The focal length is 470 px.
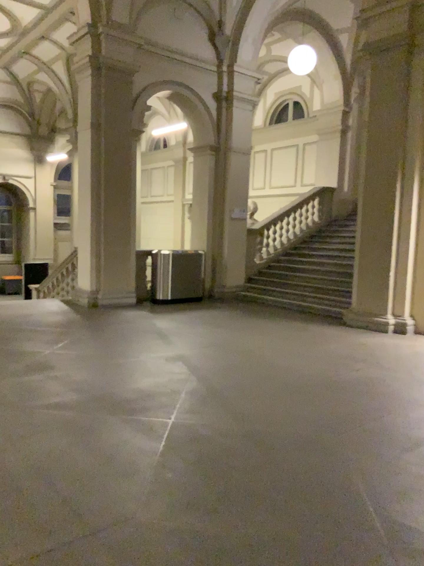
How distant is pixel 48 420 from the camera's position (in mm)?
3312

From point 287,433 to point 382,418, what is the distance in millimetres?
845

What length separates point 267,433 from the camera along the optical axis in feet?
10.6

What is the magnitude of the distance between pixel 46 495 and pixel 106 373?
2026mm

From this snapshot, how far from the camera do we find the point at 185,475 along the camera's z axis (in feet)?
8.66

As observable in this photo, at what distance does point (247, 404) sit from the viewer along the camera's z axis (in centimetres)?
378

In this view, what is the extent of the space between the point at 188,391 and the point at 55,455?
56.3 inches

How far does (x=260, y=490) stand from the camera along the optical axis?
2.51 m

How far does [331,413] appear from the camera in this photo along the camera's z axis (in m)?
3.65

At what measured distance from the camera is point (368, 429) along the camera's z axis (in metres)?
3.39

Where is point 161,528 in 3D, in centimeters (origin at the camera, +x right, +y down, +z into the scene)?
(-23, 116, 217)

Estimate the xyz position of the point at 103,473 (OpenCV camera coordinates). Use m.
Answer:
(-0.60, 1.09, 2.62)

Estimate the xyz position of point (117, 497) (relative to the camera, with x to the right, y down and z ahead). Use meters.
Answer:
(-0.48, 1.12, 2.40)

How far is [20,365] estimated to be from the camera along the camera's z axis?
15.0ft

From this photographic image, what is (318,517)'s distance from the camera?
2.29m
